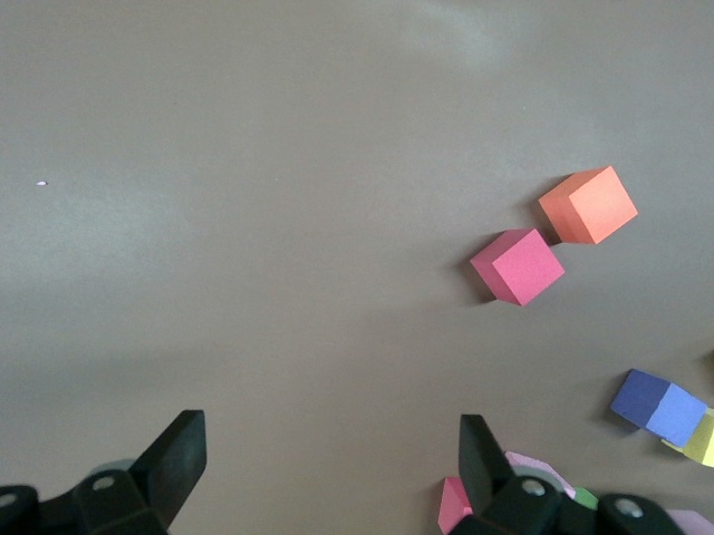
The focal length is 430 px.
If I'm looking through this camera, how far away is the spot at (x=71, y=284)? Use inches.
It's 17.6 in away.
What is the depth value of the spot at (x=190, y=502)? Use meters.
0.484 m or so.
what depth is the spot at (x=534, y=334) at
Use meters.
Roughly 0.525 m.
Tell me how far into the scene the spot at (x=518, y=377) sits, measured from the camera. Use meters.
Around 0.527 m.
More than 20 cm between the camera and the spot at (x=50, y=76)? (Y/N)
Y
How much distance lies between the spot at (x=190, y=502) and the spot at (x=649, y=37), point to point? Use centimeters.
It comes to 76.3 cm.
